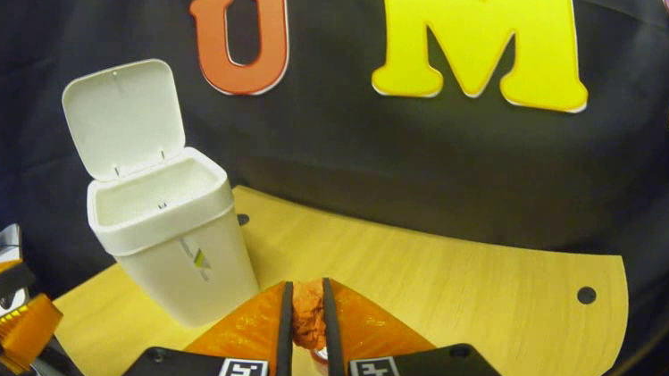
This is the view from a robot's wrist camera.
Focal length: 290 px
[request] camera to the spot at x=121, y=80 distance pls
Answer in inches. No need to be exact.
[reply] around 13 inches
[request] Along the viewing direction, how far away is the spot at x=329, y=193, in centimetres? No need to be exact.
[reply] around 66 centimetres
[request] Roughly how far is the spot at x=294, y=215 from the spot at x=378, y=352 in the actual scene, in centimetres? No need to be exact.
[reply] around 66 centimetres
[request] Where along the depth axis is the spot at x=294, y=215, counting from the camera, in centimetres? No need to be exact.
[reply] around 73 centimetres
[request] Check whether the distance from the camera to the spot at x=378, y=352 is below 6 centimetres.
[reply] nope
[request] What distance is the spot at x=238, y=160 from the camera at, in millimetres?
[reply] around 720 millimetres
